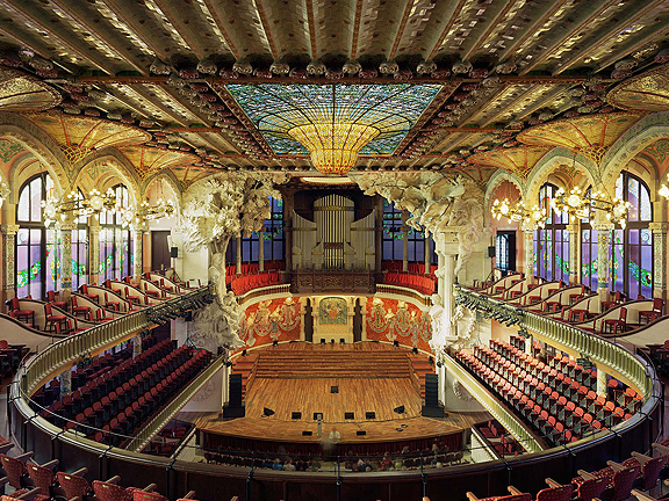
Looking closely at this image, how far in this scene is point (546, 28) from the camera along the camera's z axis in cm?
600

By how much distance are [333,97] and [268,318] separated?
20208mm

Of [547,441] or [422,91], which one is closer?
[422,91]

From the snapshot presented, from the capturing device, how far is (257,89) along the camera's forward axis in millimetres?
8261

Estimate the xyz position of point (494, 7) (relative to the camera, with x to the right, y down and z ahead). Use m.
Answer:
(1.87, -2.85, 5.51)

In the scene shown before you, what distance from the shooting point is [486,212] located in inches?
811

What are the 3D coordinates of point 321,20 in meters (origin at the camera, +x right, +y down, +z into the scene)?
(-0.16, -2.82, 5.75)

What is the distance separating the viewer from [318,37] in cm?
622

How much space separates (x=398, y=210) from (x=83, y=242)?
16.8 m

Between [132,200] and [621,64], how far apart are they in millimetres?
15689

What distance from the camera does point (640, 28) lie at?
6.05 m

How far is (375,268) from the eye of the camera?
90.3 ft

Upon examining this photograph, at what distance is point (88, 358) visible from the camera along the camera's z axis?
11.2 meters

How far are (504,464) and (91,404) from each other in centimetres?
1052

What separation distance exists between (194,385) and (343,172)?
37.7 ft

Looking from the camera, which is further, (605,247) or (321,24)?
(605,247)

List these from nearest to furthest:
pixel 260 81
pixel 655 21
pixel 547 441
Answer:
pixel 655 21 → pixel 260 81 → pixel 547 441

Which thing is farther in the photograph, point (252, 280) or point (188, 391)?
point (252, 280)

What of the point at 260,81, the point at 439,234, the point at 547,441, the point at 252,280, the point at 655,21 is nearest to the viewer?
the point at 655,21

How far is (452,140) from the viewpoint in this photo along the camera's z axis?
538 inches

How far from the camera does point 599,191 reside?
12.6 metres

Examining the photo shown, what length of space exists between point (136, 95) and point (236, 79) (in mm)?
2917

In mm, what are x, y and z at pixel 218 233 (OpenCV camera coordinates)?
(-5146, -750, 20935)
